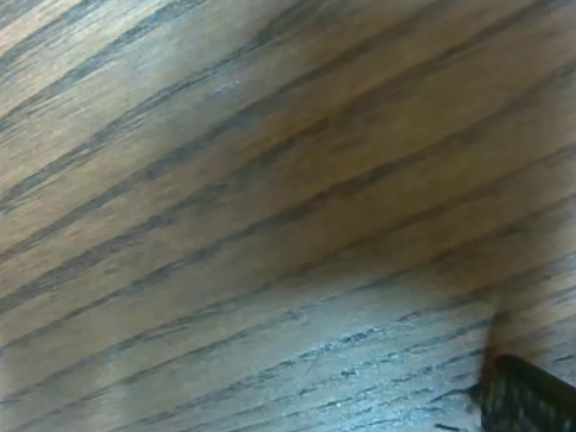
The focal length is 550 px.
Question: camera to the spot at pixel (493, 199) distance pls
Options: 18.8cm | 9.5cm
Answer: 9.5cm

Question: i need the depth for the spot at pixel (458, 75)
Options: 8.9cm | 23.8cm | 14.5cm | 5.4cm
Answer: 8.9cm

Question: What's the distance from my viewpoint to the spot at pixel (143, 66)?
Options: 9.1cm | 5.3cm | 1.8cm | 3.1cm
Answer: 9.1cm

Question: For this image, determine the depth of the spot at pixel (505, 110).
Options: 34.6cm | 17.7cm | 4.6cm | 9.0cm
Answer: 9.0cm

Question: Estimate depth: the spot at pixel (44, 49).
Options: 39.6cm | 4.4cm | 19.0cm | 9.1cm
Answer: 9.1cm

